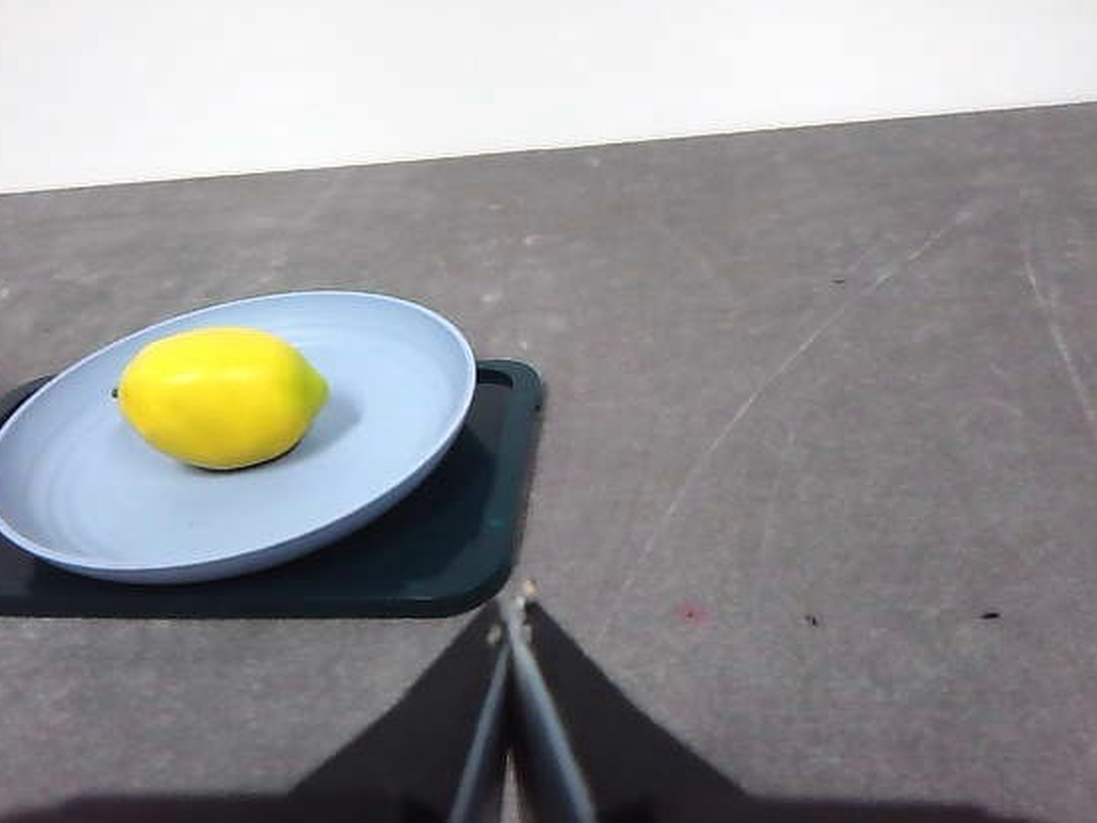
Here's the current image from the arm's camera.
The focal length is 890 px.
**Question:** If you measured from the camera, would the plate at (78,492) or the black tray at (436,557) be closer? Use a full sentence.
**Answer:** Of the black tray at (436,557) and the plate at (78,492), the one nearer the lens is the black tray.

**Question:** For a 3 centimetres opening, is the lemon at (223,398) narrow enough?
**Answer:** no

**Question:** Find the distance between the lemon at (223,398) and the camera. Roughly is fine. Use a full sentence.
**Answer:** The lemon at (223,398) has a depth from the camera of 34 centimetres.

